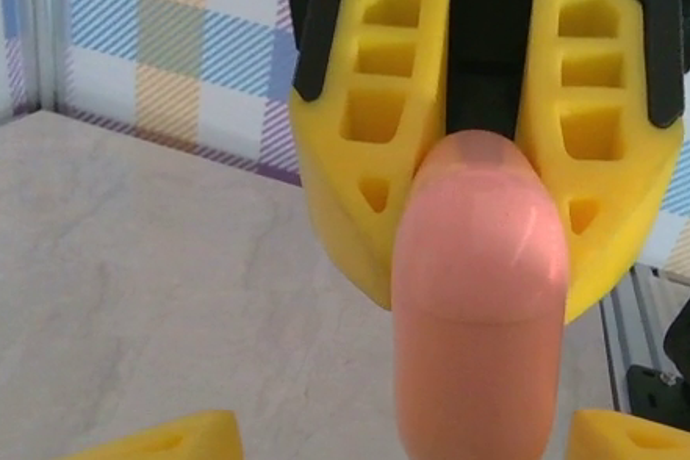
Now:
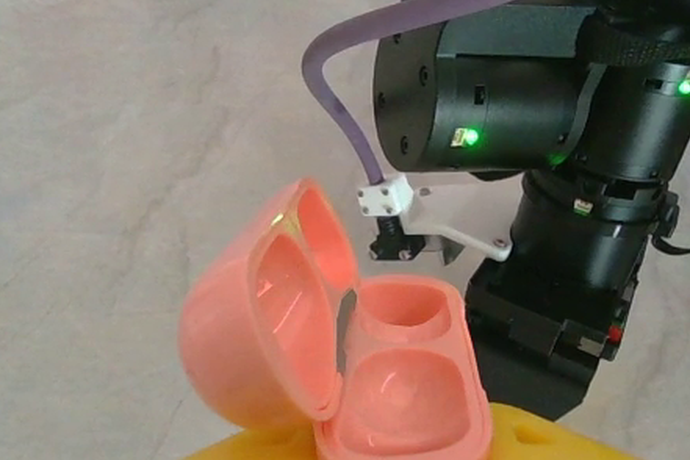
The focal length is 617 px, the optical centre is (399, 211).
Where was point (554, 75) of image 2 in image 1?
hidden
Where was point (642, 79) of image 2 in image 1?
hidden
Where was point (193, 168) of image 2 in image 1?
[88, 420]
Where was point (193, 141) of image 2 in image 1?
[85, 385]
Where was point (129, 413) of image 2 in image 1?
out of view
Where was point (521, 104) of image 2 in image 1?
hidden
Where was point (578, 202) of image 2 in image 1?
out of view
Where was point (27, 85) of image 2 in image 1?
out of view
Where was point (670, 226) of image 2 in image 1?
out of view
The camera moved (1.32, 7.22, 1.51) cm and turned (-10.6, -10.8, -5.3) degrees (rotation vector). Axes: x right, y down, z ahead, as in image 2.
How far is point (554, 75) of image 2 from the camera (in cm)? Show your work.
In image 1: hidden, so can't triangulate
Depth by eye ≈ 19.9 cm
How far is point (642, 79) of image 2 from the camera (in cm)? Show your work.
In image 1: hidden, so can't triangulate
Depth by eye ≈ 21.4 cm
